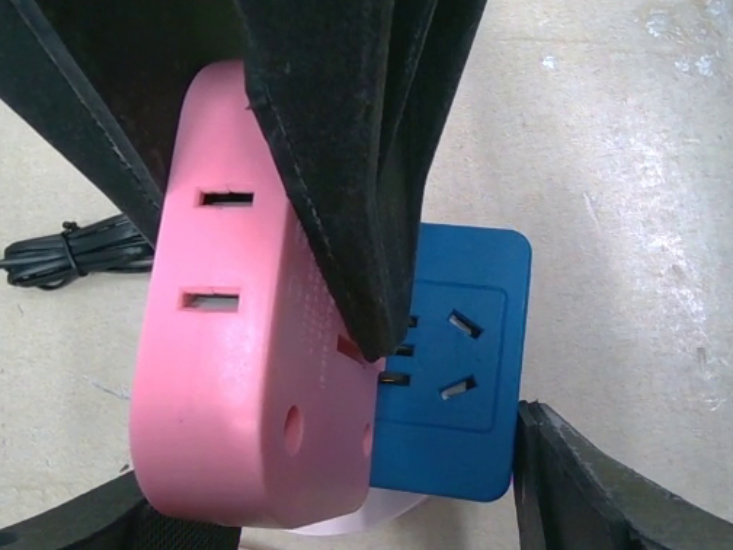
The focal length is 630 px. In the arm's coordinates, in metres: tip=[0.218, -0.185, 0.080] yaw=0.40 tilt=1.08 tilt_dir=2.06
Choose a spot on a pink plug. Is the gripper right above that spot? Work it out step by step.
Pink plug: at (255, 381)
Spot straight below the gripper: (392, 416)
Offset right in the image: about 0.000 m
Offset up in the image: about -0.002 m
Image right, in the arm's axes = (cos(yaw), sin(yaw)) = (cos(0.40), sin(0.40)) = (0.921, 0.389)
Image up, in the arm's axes = (-sin(yaw), cos(yaw)) = (-0.389, 0.921)
Move = offset right * image right + offset up * image up = 0.000 * (0.921, 0.389) + (-0.002) * (-0.389, 0.921) = (0.001, -0.002) m
Target = tip + move = (0.218, -0.185) + (0.001, -0.002) = (0.219, -0.187) m
Length of the move = sqrt(0.001^2 + (-0.002)^2) = 0.002 m
Lined up (within 0.02 m)? 0.002 < 0.02, so yes
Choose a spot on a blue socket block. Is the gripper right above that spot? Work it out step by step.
Blue socket block: at (448, 389)
Spot straight below the gripper: (392, 416)
Offset right in the image: about 0.015 m
Offset up in the image: about 0.005 m
Image right, in the arm's axes = (cos(yaw), sin(yaw)) = (cos(0.40), sin(0.40)) = (0.921, 0.389)
Image up, in the arm's axes = (-sin(yaw), cos(yaw)) = (-0.389, 0.921)
Move = offset right * image right + offset up * image up = 0.015 * (0.921, 0.389) + 0.005 * (-0.389, 0.921) = (0.012, 0.010) m
Target = tip + move = (0.218, -0.185) + (0.012, 0.010) = (0.230, -0.175) m
Length of the move = sqrt(0.012^2 + 0.010^2) = 0.016 m
Lined up (within 0.02 m)? 0.016 < 0.02, so yes
